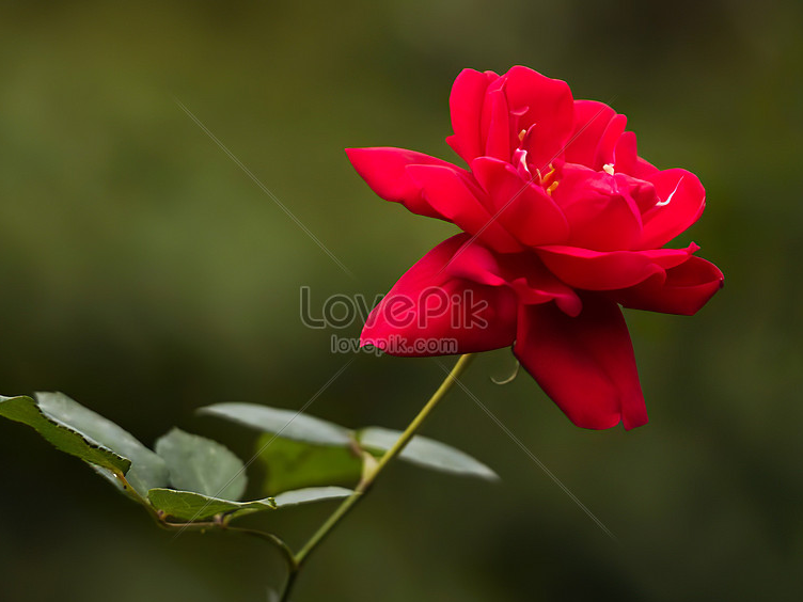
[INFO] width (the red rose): 8.2 centimetres.
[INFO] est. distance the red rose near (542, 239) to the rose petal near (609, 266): 1.6 centimetres.
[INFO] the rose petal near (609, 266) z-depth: 24.8 centimetres.
